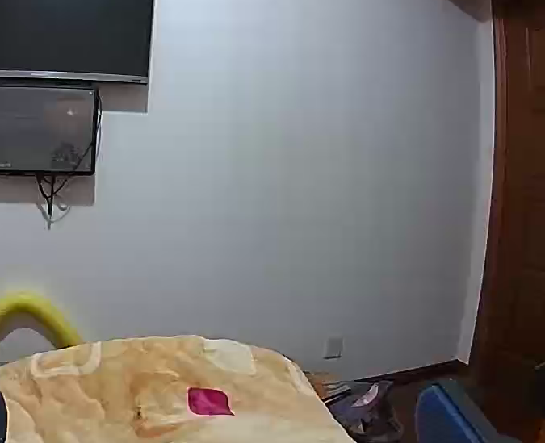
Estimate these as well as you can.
Operator: distance camera the spot at <489, 252>
Robot: Roughly 7.8 ft
Operator: Looking at this photo, what's the depth of the spot at <254, 100>?
Robot: Roughly 6.0 ft
Operator: Of the spot at <254, 252> and the spot at <503, 343>, which one is farther from the camera?
Robot: The spot at <503, 343>
Operator: Can you tell how far the spot at <426, 379> is from the camera?
Robot: Roughly 7.9 ft
Operator: Is the spot at <425, 317> at less than 10 ft from the camera? Reply YES or NO.
Robot: YES
Operator: Estimate the camera's range to the spot at <445, 59>.
Robot: Roughly 7.4 ft
Operator: distance from the spot at <426, 379> to the spot at <445, 59>?
Robot: Roughly 5.3 ft
